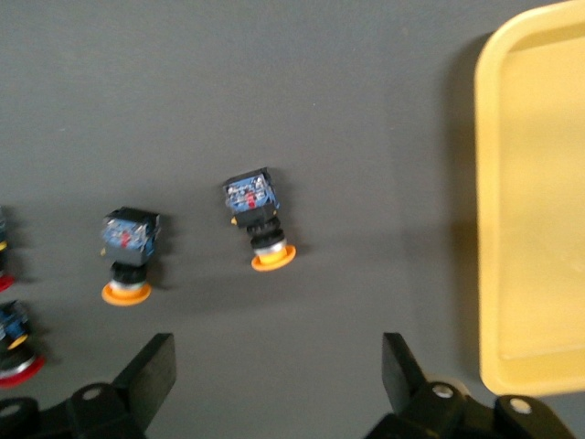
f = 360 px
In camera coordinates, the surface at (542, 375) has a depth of 0.340 m.
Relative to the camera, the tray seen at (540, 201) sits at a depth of 0.294 m.
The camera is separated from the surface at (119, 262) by 0.306 m.
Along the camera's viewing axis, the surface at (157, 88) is 0.273 m out.
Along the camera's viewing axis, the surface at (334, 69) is 0.265 m out.
